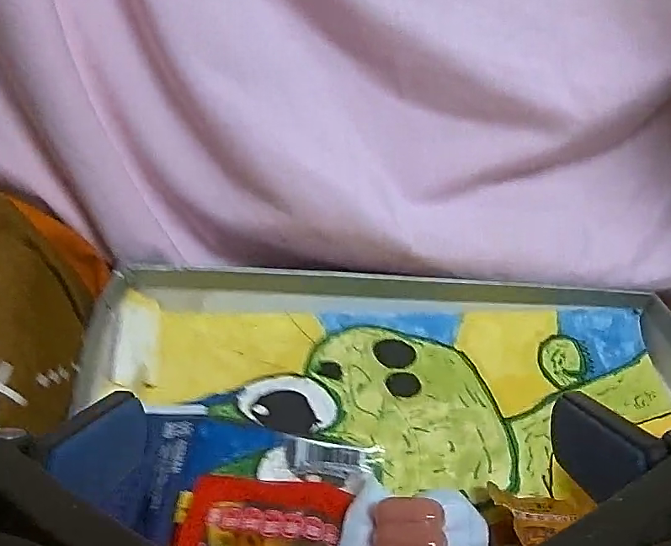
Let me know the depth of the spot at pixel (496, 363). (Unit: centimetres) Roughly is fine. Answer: 36
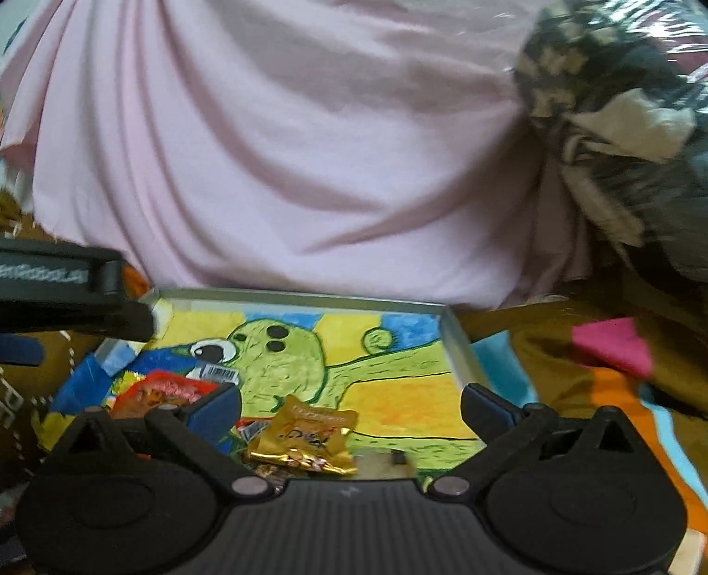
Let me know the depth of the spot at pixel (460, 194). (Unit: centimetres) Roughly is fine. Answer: 42
